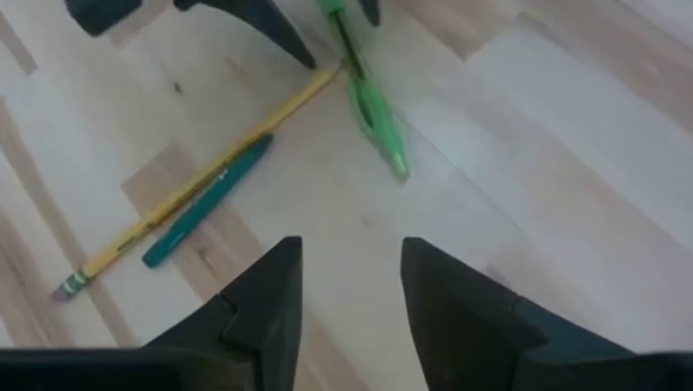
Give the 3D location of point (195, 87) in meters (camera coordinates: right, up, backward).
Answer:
(-0.084, 0.060, -0.249)

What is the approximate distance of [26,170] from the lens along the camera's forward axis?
9.60 inches

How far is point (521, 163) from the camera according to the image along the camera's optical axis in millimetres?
224

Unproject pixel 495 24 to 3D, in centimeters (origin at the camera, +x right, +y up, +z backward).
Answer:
(7.8, 8.9, -24.4)

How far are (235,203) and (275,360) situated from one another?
16.8 centimetres

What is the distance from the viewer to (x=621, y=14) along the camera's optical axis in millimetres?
240

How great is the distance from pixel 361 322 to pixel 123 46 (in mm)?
207

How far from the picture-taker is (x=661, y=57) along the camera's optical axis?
232 mm

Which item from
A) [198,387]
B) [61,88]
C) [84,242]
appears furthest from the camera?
[61,88]

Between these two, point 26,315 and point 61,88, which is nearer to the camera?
point 26,315

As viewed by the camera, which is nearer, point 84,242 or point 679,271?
point 679,271

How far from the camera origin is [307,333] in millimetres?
211

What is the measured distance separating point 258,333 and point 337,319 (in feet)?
0.51

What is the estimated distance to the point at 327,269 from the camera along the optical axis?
218 millimetres

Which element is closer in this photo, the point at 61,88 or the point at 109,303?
the point at 109,303

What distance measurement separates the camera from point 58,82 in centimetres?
25.7

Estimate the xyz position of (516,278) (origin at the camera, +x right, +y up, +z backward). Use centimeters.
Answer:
(7.5, -3.6, -21.1)

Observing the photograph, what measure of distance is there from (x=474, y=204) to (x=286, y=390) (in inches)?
6.20

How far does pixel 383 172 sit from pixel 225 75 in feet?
0.34

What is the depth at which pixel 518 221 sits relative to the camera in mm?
217

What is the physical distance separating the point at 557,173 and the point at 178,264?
186 millimetres

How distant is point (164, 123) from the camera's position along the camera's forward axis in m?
0.24

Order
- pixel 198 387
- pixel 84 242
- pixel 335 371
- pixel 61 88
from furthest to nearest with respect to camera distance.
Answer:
pixel 61 88
pixel 84 242
pixel 335 371
pixel 198 387
